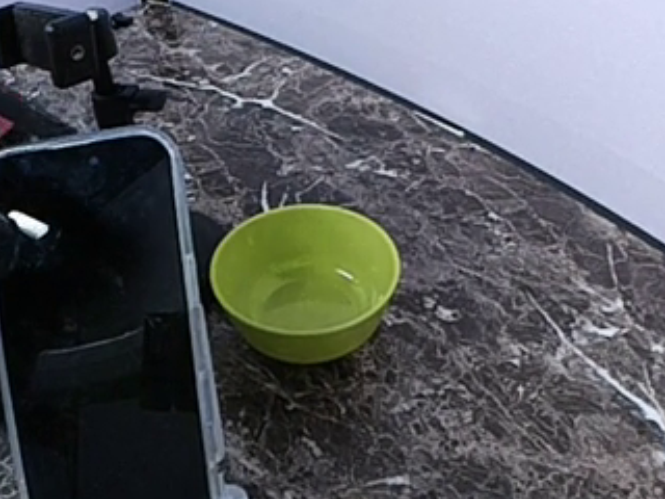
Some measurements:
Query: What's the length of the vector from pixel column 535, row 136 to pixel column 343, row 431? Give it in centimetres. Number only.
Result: 33.1
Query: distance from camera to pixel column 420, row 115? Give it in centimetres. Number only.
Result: 65.0
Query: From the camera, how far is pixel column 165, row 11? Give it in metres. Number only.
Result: 0.876
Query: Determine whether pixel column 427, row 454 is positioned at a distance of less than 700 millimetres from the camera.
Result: yes
